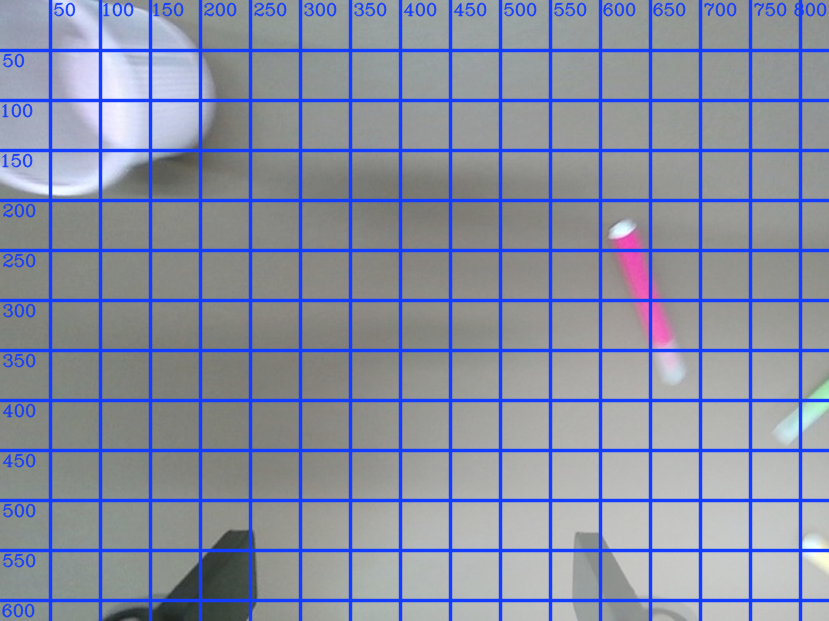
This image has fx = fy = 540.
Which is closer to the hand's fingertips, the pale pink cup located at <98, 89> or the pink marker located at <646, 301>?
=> pink marker
